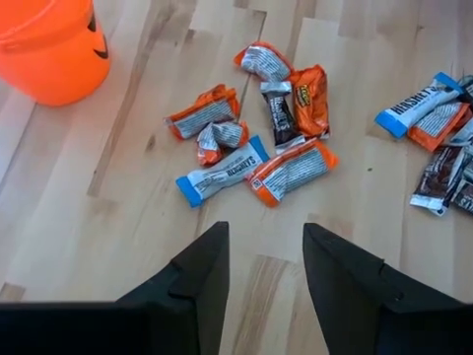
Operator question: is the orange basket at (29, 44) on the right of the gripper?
nope
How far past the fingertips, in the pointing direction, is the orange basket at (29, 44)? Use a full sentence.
The axial distance from the jaws to the orange basket at (29, 44) is 179 millimeters.
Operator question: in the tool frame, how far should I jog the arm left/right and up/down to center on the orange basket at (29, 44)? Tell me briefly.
Move the gripper 180 millimeters left and 71 millimeters up.
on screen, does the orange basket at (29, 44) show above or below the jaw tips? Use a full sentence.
In the image, the orange basket at (29, 44) is above the jaw tips.
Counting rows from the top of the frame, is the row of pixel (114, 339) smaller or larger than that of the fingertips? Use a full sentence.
The row number is larger for pixel (114, 339).
